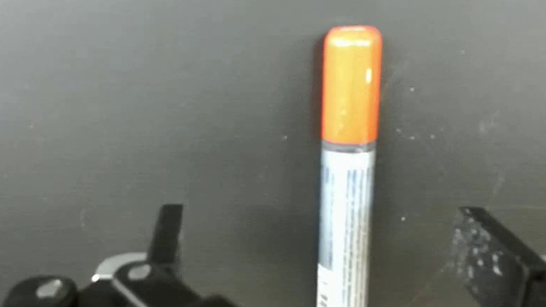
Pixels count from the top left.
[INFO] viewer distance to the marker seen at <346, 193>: 7.1 inches
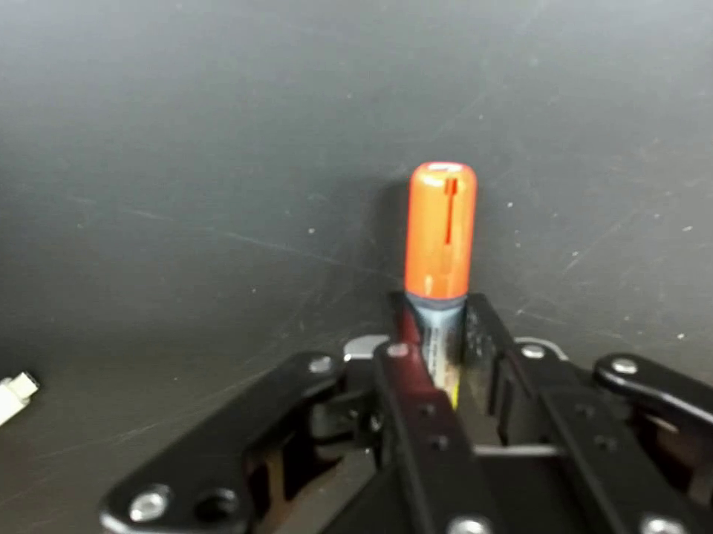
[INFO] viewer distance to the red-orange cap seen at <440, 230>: 6.0 inches
